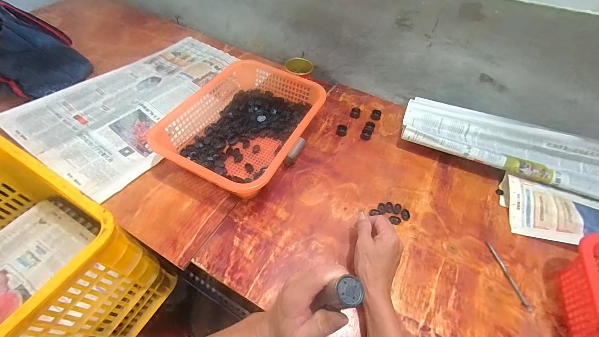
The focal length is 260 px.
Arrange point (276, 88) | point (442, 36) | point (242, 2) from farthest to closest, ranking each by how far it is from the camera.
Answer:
point (242, 2) > point (276, 88) > point (442, 36)

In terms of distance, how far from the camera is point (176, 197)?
1.688 feet

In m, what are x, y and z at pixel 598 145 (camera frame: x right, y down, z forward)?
(0.617, -0.047, 0.541)

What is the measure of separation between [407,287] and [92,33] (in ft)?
3.716

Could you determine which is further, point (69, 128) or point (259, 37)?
point (259, 37)

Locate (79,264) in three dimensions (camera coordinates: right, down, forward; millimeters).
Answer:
(-309, 135, 368)

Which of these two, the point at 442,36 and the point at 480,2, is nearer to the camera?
the point at 480,2

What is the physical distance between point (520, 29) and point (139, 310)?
37.43 inches

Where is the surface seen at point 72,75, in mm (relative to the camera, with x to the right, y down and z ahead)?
(-609, -250, 703)

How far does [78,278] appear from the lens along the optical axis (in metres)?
0.377

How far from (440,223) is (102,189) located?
2.180 ft

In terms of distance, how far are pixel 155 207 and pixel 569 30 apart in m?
0.822

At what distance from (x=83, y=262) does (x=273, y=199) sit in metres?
0.307

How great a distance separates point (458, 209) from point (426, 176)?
0.299 ft

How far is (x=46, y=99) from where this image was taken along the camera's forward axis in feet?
2.060

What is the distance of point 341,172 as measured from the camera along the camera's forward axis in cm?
57.2

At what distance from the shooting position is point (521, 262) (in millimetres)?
471

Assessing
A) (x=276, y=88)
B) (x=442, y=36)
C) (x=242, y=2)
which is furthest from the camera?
(x=242, y=2)

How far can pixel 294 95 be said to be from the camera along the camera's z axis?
0.659 metres

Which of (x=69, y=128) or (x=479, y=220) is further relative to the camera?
(x=69, y=128)

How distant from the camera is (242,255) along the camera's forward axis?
0.457m

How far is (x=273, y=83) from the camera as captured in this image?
67.0 cm

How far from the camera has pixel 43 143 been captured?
573 millimetres
